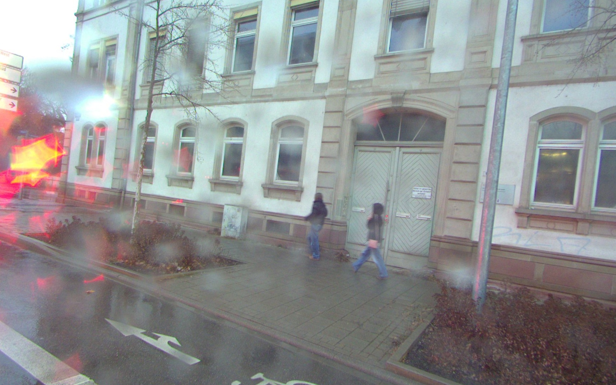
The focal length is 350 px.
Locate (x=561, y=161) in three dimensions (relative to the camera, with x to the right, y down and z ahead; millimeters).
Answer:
(5395, -631, 7644)

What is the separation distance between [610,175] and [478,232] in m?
2.64

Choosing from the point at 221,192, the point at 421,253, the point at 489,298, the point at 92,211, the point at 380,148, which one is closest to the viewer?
the point at 489,298

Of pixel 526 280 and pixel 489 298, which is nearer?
pixel 489 298

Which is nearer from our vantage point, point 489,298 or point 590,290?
point 489,298

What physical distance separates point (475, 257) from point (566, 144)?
2.96m

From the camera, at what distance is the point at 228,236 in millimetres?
11264

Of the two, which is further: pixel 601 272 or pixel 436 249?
pixel 436 249

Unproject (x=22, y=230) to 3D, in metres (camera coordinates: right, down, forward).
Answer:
(-6.96, 0.90, 8.32)

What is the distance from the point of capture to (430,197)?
29.9 ft

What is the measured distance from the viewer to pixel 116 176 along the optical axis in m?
15.1

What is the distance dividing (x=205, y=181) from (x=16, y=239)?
5.98m

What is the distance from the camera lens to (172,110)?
13921 millimetres

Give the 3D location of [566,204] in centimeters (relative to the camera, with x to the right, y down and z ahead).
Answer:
(543, 24, 751)

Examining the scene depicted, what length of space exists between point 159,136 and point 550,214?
13288 mm

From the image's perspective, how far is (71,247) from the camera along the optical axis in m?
7.36

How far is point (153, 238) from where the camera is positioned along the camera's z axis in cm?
709

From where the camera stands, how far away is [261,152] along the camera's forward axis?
1148cm

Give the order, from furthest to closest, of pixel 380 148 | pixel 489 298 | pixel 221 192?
pixel 221 192 > pixel 380 148 > pixel 489 298

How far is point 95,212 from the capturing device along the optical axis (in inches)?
600

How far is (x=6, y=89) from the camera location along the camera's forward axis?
1366cm

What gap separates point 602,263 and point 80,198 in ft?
63.4

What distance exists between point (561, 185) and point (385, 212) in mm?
3734
